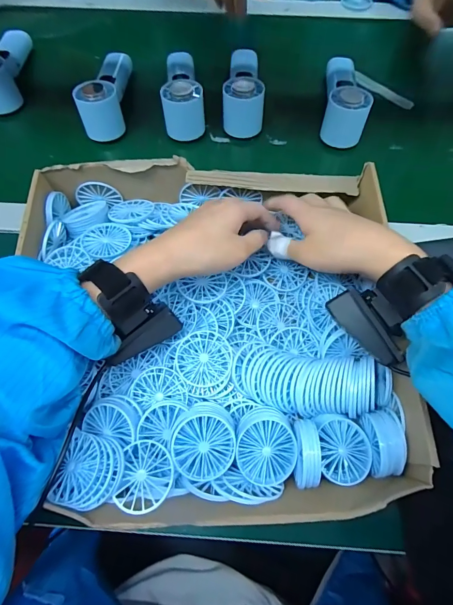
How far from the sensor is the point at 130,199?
1.317 feet

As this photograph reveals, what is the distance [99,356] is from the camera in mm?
257

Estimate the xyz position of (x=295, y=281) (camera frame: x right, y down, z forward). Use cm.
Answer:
(7.5, -2.2, 37.3)

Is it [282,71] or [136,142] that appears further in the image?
[282,71]

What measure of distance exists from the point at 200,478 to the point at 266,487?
52 mm

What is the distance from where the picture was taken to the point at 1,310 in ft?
0.693

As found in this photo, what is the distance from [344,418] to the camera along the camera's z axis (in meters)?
0.301

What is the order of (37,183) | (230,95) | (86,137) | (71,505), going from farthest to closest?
(86,137) > (230,95) > (37,183) > (71,505)

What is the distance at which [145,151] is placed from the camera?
1.631 ft

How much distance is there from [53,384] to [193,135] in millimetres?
378

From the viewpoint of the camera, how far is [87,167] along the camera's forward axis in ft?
1.184

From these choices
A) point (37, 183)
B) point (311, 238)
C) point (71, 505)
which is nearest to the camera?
point (71, 505)

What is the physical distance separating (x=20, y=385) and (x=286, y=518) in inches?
8.26

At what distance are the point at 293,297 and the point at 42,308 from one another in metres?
0.241

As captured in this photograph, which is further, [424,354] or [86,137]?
[86,137]

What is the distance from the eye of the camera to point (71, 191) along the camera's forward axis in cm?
38.9

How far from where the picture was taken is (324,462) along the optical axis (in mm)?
289

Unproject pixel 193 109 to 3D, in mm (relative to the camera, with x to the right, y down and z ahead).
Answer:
(-42, -250, 447)

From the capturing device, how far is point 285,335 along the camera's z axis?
1.126ft

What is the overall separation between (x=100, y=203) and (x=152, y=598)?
0.426m

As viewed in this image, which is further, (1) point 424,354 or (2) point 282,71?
(2) point 282,71

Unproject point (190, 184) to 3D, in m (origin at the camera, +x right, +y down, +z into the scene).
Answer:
(-0.040, -0.132, 0.386)

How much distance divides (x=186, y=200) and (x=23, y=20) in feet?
1.850
